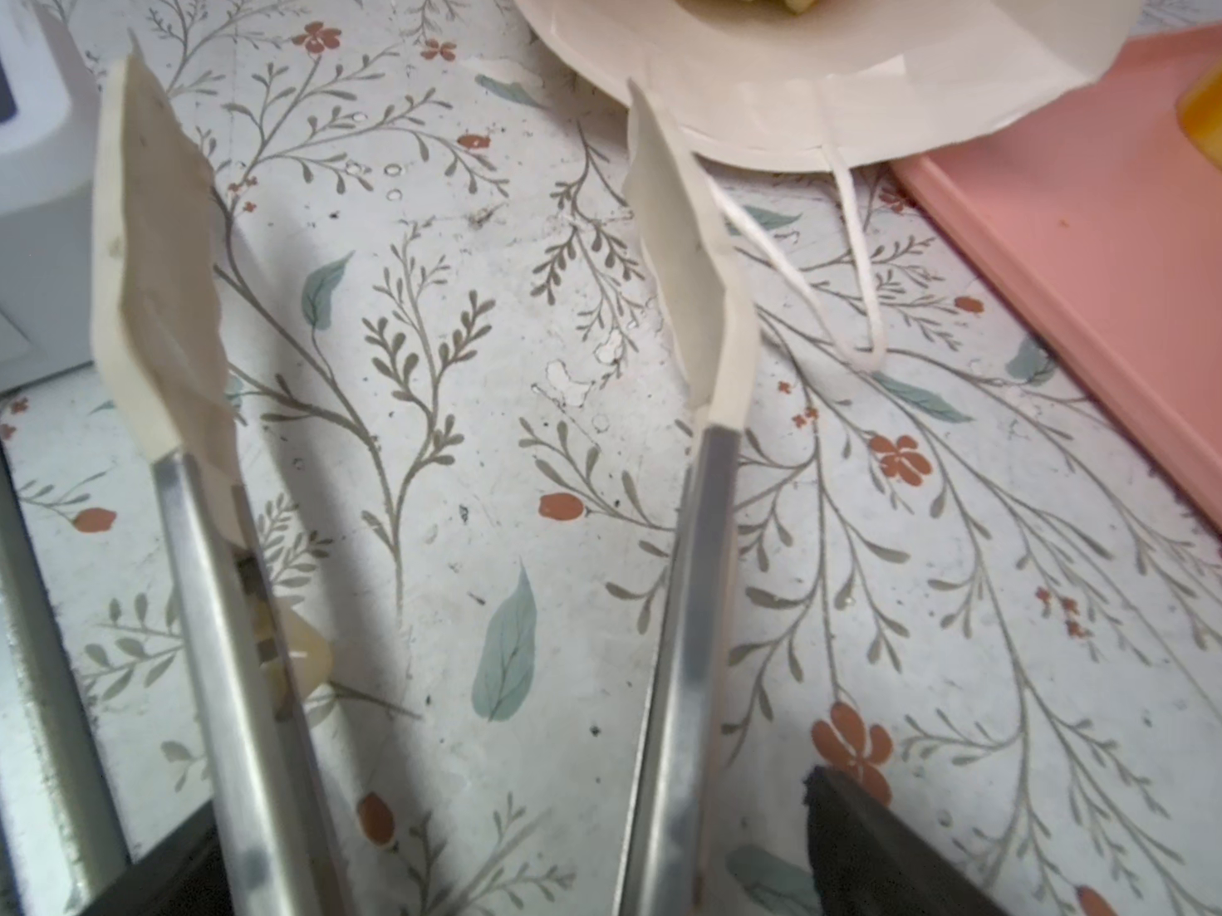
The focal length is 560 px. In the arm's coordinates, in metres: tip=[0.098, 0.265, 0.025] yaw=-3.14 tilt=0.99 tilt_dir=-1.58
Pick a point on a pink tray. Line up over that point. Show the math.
Pink tray: at (1175, 281)
Where the gripper would land: (538, 807)
Gap right in the image ≈ 0.209 m
Gap up in the image ≈ 0.142 m
Image right, in the arm's axes = (cos(yaw), sin(yaw)) = (cos(-3.14), sin(-3.14)) = (-1.000, -0.002)
Image up, in the arm's axes = (-sin(yaw), cos(yaw)) = (0.002, -1.000)
Move = gap right × image right + gap up × image up = 0.209 × (-1.000, -0.002) + 0.142 × (0.002, -1.000) = (-0.209, -0.142) m
Target = tip + move = (0.098, 0.265) + (-0.209, -0.142) = (-0.111, 0.123) m
Distance to move = √((-0.209)² + (-0.142)²) = 0.253 m
Lined up before moving (within 0.02 m)? 0.253 ≥ 0.02, so no
